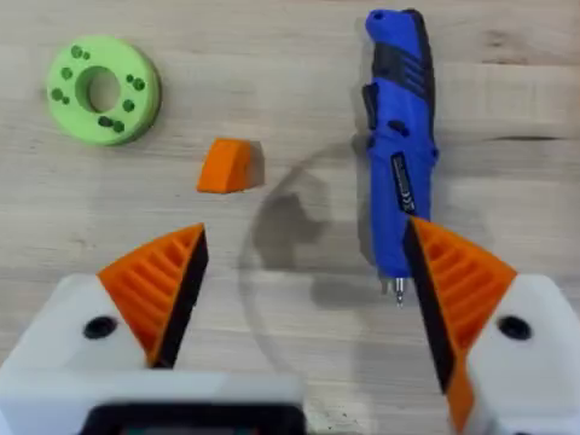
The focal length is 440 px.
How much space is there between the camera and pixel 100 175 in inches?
15.14

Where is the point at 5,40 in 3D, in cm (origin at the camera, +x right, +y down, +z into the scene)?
(-24.5, -15.3, 38.0)

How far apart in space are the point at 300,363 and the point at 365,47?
27.3 cm

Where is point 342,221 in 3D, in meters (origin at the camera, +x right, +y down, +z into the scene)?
(0.044, 0.004, 0.373)

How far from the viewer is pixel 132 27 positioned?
1.217ft

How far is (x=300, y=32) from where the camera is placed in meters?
0.361

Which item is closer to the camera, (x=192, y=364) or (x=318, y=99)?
(x=318, y=99)

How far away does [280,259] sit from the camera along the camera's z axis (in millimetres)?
380

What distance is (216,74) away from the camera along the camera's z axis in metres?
0.369

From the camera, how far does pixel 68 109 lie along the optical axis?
1.183ft

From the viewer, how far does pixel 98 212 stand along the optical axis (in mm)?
388

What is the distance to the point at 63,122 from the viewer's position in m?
0.362

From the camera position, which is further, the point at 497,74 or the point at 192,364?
the point at 192,364

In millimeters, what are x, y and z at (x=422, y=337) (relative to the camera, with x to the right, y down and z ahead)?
(113, 103, 378)

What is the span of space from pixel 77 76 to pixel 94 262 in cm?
15.8

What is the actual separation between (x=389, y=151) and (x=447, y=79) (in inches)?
3.54

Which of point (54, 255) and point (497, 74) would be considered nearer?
point (497, 74)

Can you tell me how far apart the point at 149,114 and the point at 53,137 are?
9.3cm

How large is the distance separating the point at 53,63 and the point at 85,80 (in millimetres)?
26

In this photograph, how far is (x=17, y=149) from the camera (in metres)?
0.388

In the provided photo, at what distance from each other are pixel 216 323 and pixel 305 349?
80mm
